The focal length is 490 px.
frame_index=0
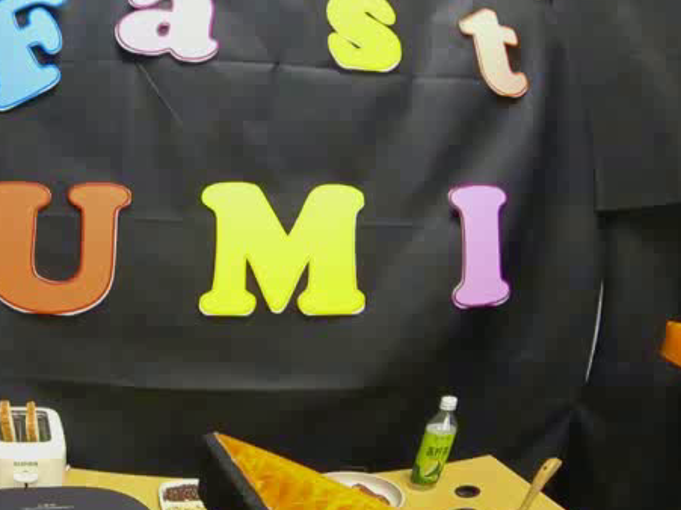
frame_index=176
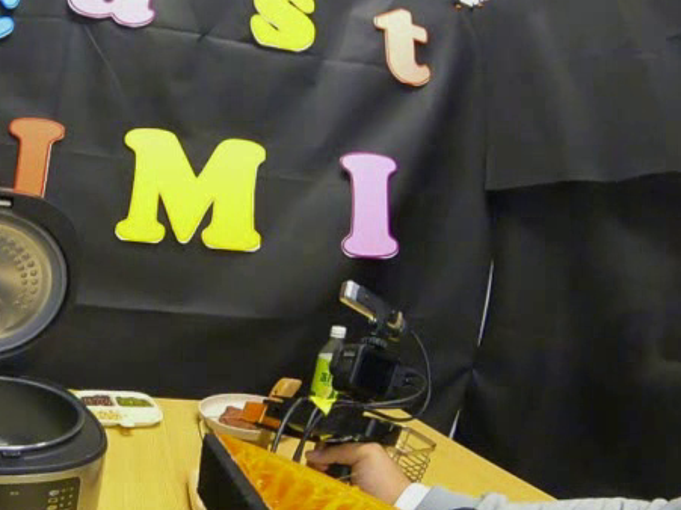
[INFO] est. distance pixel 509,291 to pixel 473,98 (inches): 23.7
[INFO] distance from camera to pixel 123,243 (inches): 36.1
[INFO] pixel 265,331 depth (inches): 41.3
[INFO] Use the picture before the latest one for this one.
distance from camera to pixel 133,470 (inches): 31.2
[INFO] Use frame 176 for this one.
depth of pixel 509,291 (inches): 51.3
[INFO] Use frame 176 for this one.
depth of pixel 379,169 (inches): 47.0
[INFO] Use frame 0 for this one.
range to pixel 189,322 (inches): 33.4
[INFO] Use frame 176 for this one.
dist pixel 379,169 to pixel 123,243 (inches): 25.6
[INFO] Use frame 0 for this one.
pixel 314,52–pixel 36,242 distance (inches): 29.0
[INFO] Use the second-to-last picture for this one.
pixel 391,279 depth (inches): 38.2
